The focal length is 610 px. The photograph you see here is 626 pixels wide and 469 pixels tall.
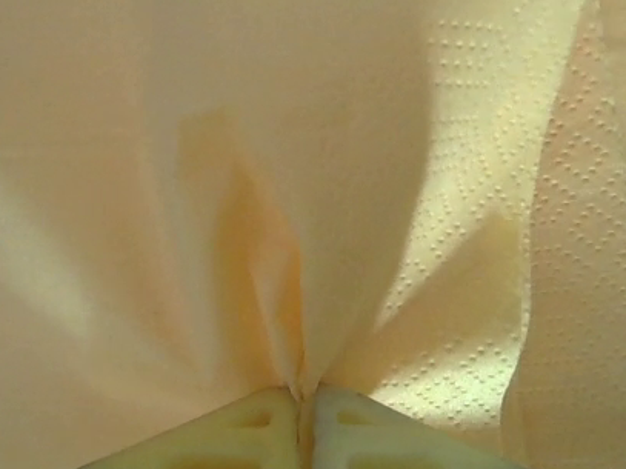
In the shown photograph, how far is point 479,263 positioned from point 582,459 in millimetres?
34

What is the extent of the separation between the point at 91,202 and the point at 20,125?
0.91 inches

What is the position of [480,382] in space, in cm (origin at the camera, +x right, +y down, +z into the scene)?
(2.7, 2.4, 9.9)

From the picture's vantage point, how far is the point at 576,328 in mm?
97

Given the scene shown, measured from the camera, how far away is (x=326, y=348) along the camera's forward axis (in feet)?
0.320

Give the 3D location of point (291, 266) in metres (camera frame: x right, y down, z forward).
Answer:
(-0.004, 0.005, 0.099)

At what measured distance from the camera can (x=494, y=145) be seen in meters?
0.097

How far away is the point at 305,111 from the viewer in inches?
4.00

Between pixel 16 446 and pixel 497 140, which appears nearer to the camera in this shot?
pixel 497 140

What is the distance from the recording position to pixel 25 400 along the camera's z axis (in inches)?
4.93

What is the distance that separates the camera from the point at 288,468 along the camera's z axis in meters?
0.069

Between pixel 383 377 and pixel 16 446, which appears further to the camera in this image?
pixel 16 446

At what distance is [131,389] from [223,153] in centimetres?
5.0

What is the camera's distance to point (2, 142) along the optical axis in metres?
0.122

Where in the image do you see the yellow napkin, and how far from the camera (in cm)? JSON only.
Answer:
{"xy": [193, 65], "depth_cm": 10.8}

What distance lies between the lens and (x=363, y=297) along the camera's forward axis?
0.321 ft

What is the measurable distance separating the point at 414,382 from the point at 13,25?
105 millimetres
